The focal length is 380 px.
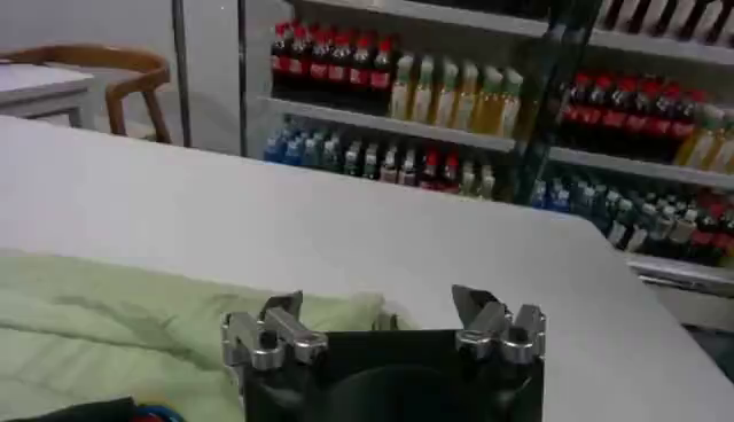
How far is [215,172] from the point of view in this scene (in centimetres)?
58.0

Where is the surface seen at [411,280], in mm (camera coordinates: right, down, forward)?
(43, 66, 410)

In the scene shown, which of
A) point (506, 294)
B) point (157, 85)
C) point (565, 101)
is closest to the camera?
point (506, 294)

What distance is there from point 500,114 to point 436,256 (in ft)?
3.134

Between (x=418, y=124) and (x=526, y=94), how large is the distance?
36.0 cm

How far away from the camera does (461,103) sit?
125.5 centimetres

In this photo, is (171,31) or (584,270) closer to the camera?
(584,270)

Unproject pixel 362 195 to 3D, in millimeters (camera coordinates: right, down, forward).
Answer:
(-13, -35, 581)

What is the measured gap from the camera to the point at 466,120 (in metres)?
1.276

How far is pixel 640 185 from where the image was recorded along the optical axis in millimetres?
1449

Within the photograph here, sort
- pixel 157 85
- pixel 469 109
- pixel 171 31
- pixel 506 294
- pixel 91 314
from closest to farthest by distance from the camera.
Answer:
1. pixel 91 314
2. pixel 506 294
3. pixel 469 109
4. pixel 157 85
5. pixel 171 31

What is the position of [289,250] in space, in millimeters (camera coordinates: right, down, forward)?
(-92, 36, 429)

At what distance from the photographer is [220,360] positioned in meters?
0.284

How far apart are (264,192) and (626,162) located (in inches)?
47.16

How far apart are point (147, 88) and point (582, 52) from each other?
57.98 inches

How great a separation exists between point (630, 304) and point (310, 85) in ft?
3.845

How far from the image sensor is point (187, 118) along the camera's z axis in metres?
2.023

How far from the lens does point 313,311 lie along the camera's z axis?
34.6cm

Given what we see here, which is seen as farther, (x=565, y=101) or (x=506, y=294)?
(x=565, y=101)

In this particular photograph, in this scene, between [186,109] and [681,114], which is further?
[186,109]

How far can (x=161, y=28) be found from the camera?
6.067ft

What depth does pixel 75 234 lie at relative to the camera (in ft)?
1.304

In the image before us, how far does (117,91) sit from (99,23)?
3.234 ft
